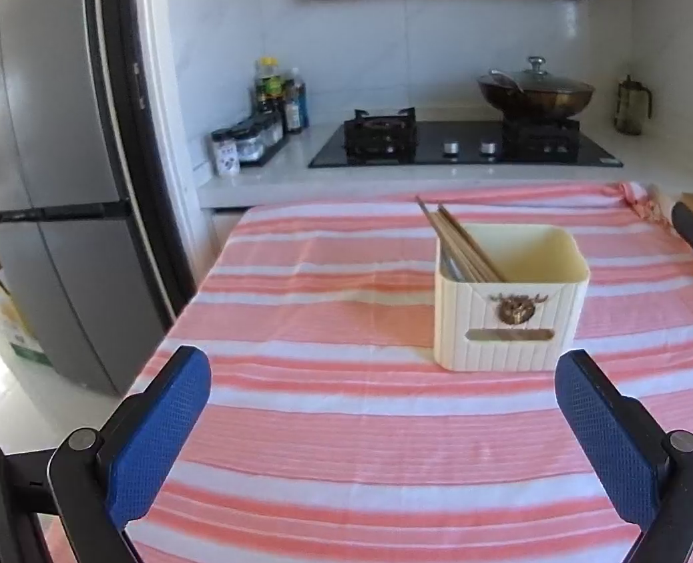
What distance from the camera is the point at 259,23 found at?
1.145 meters

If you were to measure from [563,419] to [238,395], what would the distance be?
0.356m

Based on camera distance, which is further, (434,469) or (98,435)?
(434,469)

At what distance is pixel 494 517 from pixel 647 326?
0.340 metres

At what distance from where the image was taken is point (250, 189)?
0.874m

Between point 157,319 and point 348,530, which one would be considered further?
point 157,319

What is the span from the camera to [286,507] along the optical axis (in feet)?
1.100

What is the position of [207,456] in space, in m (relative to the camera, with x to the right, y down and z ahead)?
(-0.146, 0.184, 0.386)

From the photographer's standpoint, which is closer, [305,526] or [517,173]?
[305,526]

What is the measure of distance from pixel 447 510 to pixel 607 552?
15.0cm

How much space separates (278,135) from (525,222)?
748mm

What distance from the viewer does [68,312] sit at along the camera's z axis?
47.02 inches

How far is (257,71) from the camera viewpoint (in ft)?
3.862

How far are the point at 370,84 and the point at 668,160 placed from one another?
0.955m

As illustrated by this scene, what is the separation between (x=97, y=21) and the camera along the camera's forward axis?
635 mm

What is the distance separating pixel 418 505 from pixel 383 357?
0.196 m

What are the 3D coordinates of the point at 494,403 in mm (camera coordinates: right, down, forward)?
(154, 133, 406)

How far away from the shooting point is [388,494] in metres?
0.338

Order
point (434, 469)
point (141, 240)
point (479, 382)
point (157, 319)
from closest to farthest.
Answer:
point (434, 469) → point (479, 382) → point (141, 240) → point (157, 319)

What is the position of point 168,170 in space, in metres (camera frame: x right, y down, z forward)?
(-0.390, -0.229, 0.812)

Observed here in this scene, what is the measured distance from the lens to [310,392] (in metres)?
0.453

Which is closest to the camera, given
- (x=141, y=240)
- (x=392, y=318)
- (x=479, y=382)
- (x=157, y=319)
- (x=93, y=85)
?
(x=479, y=382)

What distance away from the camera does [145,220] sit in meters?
0.888
